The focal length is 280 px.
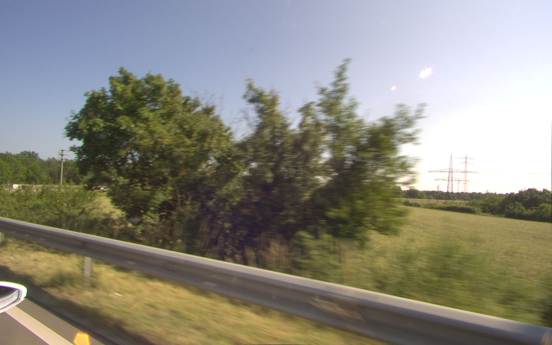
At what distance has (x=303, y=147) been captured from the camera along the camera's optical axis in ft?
26.1

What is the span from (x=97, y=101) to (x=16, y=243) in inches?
171

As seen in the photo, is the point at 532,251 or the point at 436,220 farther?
the point at 436,220

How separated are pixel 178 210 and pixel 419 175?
885cm

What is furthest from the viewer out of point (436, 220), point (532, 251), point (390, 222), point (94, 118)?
point (436, 220)

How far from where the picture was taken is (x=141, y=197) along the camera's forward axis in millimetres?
9326

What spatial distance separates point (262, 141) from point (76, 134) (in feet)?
20.0

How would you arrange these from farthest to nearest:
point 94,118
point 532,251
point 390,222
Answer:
point 532,251 > point 94,118 > point 390,222

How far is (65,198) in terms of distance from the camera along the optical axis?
59.6ft

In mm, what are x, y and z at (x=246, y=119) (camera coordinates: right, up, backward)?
(-812, 1538, -7792)

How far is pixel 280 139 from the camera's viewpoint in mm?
7939

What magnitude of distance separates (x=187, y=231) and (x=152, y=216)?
11.0 feet

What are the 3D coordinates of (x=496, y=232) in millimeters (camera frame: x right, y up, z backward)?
(31151, -7374, -39868)

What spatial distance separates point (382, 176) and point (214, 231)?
5.48 meters

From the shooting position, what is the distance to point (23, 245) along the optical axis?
271 inches

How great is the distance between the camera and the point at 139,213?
9.75m

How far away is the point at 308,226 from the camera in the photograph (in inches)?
288

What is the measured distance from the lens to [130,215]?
10370 mm

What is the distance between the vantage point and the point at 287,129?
8.15m

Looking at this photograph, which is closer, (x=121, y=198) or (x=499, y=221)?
(x=121, y=198)

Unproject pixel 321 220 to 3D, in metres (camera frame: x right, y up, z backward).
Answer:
(1.13, -1.02, -7.08)

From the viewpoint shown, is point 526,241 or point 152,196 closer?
point 152,196

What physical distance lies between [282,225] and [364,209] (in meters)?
2.48
